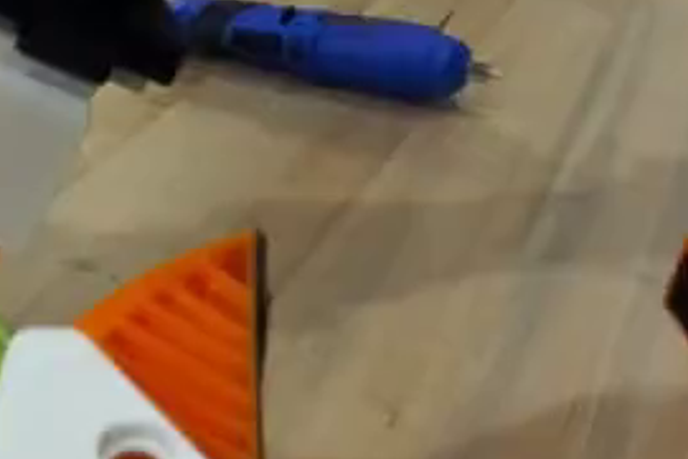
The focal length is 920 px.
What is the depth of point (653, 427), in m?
0.375
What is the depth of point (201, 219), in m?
0.477
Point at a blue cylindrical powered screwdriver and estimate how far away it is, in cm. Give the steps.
Position in the image: (384, 57)
Opposite edges: (314, 83), (326, 10)
Apparent size = √((326 − 314)² + (83 − 10)²) = 74 px
Physical size ≈ 4.6 cm
Distance from the camera = focal length × physical size / apparent size = 920 × 4.6 / 74 = 57.2 cm
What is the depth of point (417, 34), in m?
0.564
